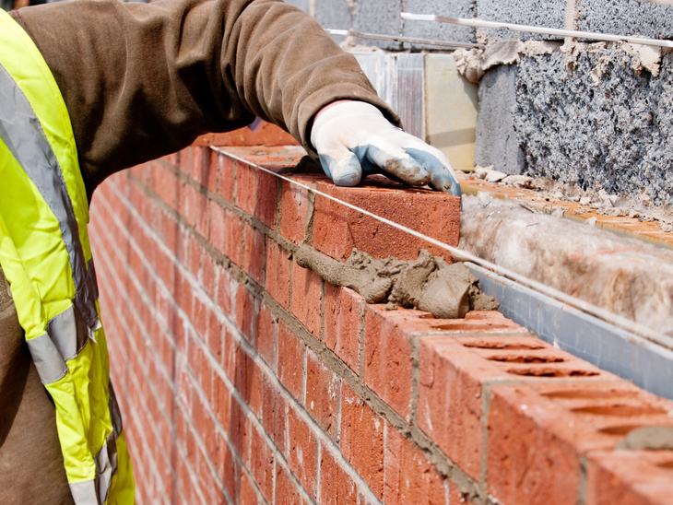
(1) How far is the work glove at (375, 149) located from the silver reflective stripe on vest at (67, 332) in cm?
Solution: 38.2 centimetres.
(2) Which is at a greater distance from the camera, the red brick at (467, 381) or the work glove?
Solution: The work glove.
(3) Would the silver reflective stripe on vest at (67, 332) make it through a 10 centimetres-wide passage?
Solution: Yes.
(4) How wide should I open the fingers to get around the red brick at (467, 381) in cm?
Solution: 11.2 centimetres.
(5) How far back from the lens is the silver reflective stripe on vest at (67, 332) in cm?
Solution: 104.2 centimetres.
